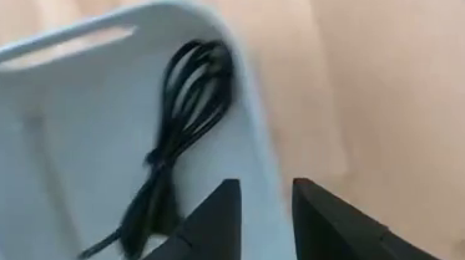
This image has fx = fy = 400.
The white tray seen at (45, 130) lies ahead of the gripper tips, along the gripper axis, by 11cm.
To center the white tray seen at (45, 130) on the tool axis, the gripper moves 11cm left and 2cm down.
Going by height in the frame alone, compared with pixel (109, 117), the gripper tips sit lower.
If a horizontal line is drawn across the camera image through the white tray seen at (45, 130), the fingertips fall below it.
